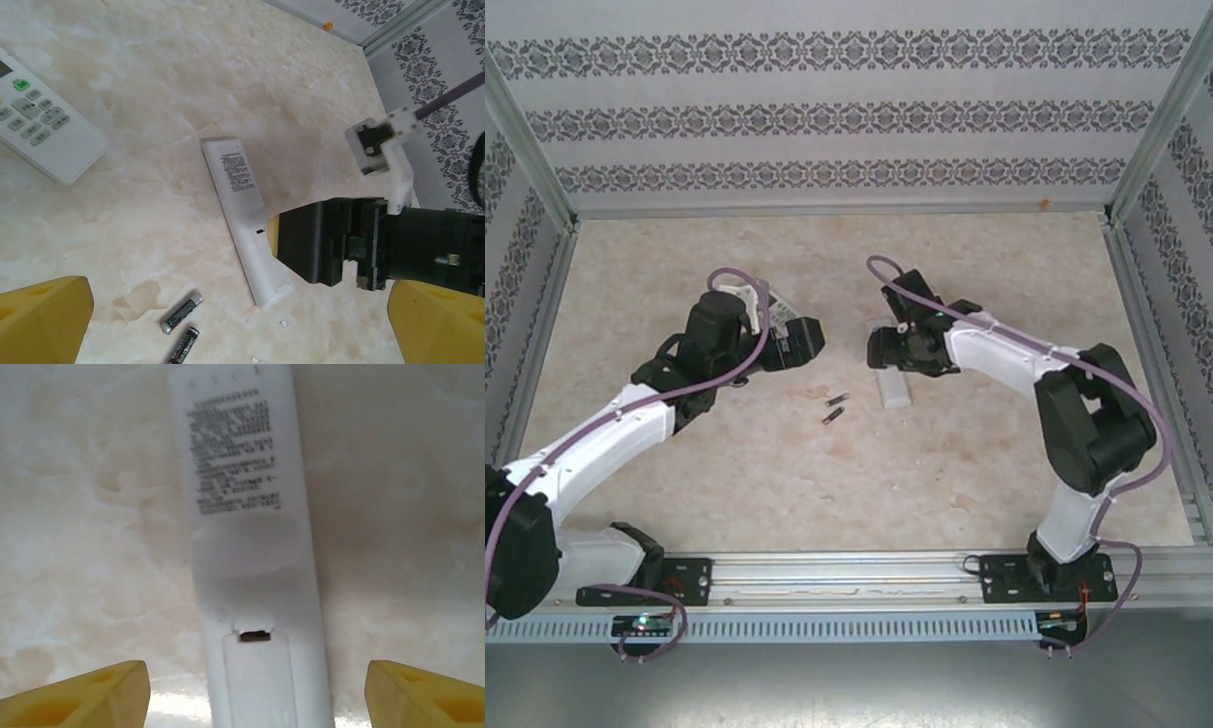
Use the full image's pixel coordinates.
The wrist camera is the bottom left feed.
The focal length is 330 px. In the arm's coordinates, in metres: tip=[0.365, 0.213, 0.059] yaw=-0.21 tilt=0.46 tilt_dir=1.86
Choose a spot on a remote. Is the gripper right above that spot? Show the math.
Remote: pixel (247, 539)
Going straight down, the gripper lands at: (275, 645)
Offset right in the image ~ -0.011 m
Offset up in the image ~ 0.038 m
Image right, in the arm's axes = (cos(yaw), sin(yaw)) = (cos(-0.21), sin(-0.21)) = (0.978, -0.208)
Image up, in the arm's axes = (-sin(yaw), cos(yaw)) = (0.208, 0.978)
Move = offset right * image right + offset up * image up = -0.011 * (0.978, -0.208) + 0.038 * (0.208, 0.978) = (-0.003, 0.039) m
Target = tip + move = (0.365, 0.213) + (-0.003, 0.039) = (0.362, 0.252) m
Length of the move = sqrt((-0.003)**2 + 0.039**2) = 0.039 m
Lined up (within 0.02 m)? 0.039 >= 0.02, so no
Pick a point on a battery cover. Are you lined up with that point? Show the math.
Battery cover: pixel (258, 692)
Going straight down, the gripper lands at: (275, 645)
Offset right in the image ~ -0.006 m
Offset up in the image ~ -0.019 m
Image right, in the arm's axes = (cos(yaw), sin(yaw)) = (cos(-0.21), sin(-0.21)) = (0.978, -0.208)
Image up, in the arm's axes = (-sin(yaw), cos(yaw)) = (0.208, 0.978)
Move = offset right * image right + offset up * image up = -0.006 * (0.978, -0.208) + (-0.019) * (0.208, 0.978) = (-0.010, -0.017) m
Target = tip + move = (0.365, 0.213) + (-0.010, -0.017) = (0.355, 0.196) m
Length of the move = sqrt((-0.010)**2 + (-0.017)**2) = 0.01972 m
Lined up (within 0.02 m)? 0.01972 < 0.02, so yes
